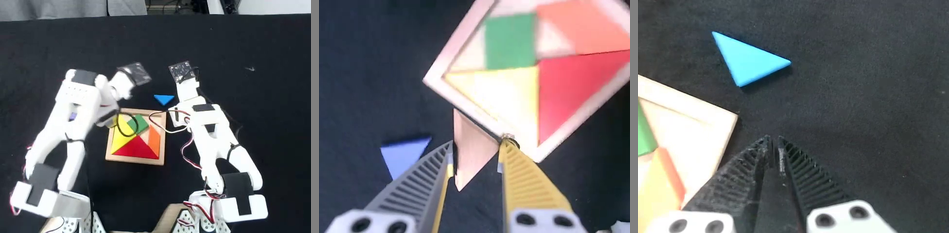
I'm trying to tell which is farther from the camera, pixel (578, 8) or pixel (334, 206). Reply in plain English. From the camera's viewpoint, the farther of pixel (578, 8) and pixel (334, 206) is pixel (334, 206).
Give me the depth of pixel (583, 200). Reply in plain English. The picture puts pixel (583, 200) at a depth of 8.0in.
Find the depth of pixel (433, 41). Reply in plain English. The distance between the camera and pixel (433, 41) comes out to 6.4in.
Quick check: how far is pixel (334, 206) from the yellow triangle at (503, 94)? Reply in plain English. The distance from pixel (334, 206) to the yellow triangle at (503, 94) is 8.5in.
Tell me the distance between the camera and the yellow triangle at (503, 94). Reply in plain English. Relative to the camera, the yellow triangle at (503, 94) sits at a depth of 6.8in.
